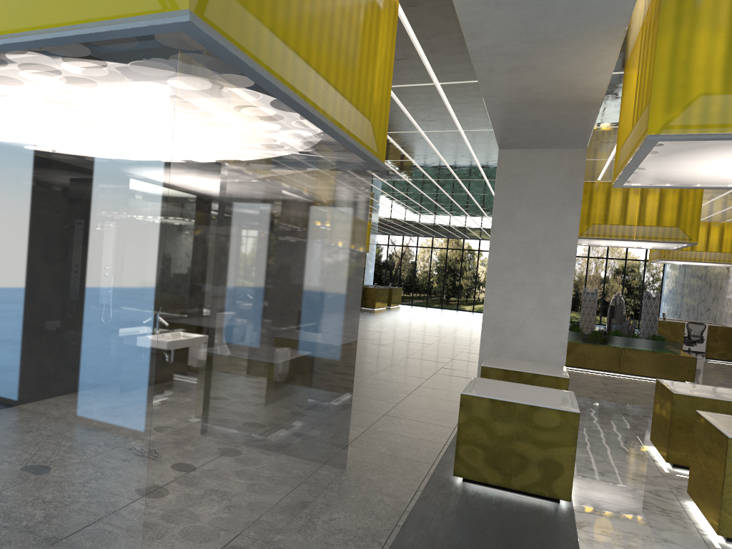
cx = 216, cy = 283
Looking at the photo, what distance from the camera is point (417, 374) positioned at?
51.9 feet

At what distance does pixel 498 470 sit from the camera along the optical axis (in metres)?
7.39

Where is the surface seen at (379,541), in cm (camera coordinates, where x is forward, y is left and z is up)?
(581, -153, -245)

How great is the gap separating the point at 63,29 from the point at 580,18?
217 inches

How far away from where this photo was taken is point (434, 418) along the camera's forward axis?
1107 centimetres

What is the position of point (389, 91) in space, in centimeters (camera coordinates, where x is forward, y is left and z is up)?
(765, -217, 241)

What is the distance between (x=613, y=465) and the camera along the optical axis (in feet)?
29.7

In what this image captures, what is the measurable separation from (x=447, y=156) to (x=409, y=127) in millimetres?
3480

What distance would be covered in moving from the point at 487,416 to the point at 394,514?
1895mm

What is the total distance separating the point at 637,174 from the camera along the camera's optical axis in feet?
26.7

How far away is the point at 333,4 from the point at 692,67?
369 centimetres

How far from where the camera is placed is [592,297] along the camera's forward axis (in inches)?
832

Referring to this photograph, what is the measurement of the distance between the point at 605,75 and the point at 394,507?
6.18 metres

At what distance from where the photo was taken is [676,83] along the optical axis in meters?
6.09

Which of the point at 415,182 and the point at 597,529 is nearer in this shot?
the point at 597,529

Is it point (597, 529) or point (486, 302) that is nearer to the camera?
point (597, 529)

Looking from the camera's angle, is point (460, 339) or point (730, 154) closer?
point (730, 154)

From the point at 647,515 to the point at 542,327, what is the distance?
19.5 ft

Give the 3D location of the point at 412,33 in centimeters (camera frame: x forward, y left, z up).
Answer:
(859, -276, 353)

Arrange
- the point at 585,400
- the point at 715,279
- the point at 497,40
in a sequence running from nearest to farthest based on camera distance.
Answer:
the point at 497,40 < the point at 585,400 < the point at 715,279

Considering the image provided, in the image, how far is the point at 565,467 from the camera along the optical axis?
7.06 metres

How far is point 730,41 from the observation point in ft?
19.3

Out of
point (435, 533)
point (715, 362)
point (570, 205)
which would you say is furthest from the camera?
point (715, 362)
